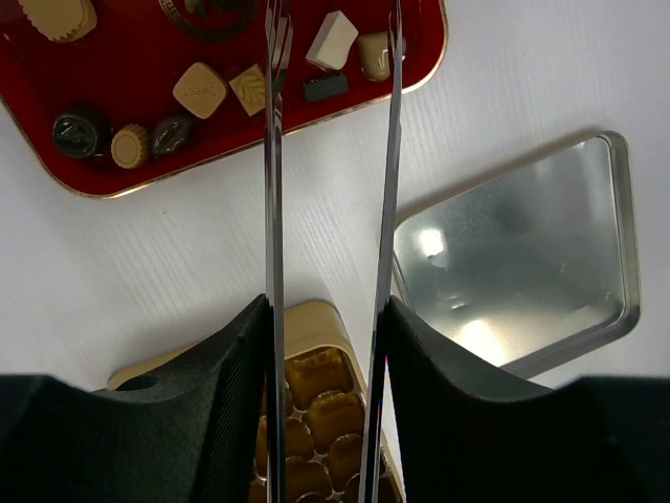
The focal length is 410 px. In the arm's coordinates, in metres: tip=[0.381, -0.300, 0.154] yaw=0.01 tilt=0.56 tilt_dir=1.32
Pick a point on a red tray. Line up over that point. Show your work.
Red tray: pixel (119, 72)
Going straight down, the gripper lands at: (296, 214)
Offset right in the picture ≈ -0.097 m
Offset up in the picture ≈ 0.086 m
Picture right, in the arm's axes = (cos(yaw), sin(yaw)) = (cos(0.01), sin(0.01)) = (1.000, 0.010)
Picture up, in the arm's axes = (-sin(yaw), cos(yaw)) = (-0.010, 1.000)
Move = offset right * picture right + offset up * picture up = -0.097 * (1.000, 0.010) + 0.086 * (-0.010, 1.000) = (-0.098, 0.085) m
New position = tip + move = (0.381, -0.300) + (-0.098, 0.085) = (0.283, -0.215) m
Distance to move = sqrt((-0.098)^2 + 0.085^2) = 0.130 m
Lined up before the move (within 0.02 m)? 0.130 >= 0.02, so no
